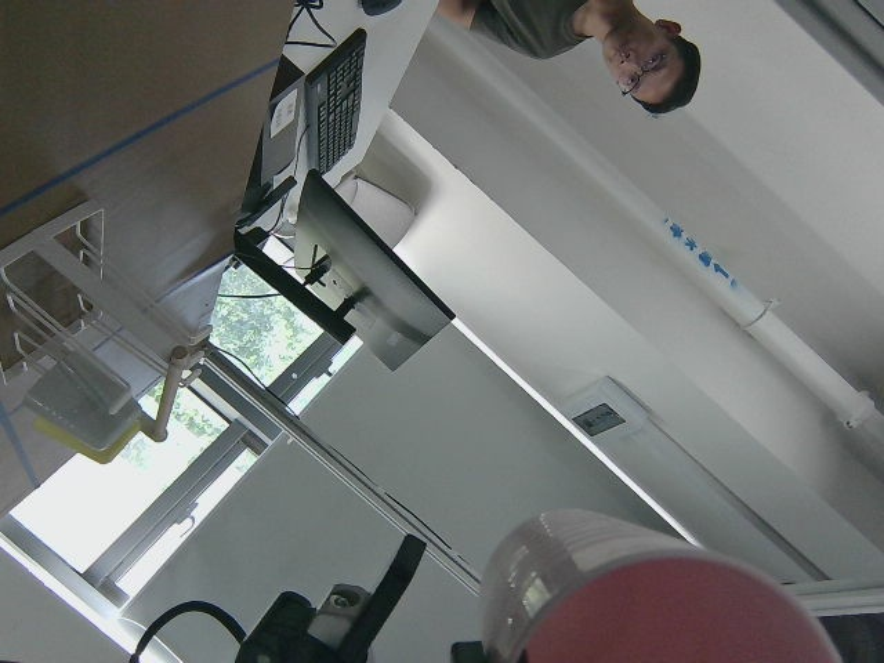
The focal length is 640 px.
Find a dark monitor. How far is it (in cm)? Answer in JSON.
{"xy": [357, 289], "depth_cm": 115.6}
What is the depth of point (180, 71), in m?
0.575
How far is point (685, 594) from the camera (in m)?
0.190
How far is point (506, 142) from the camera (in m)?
2.427
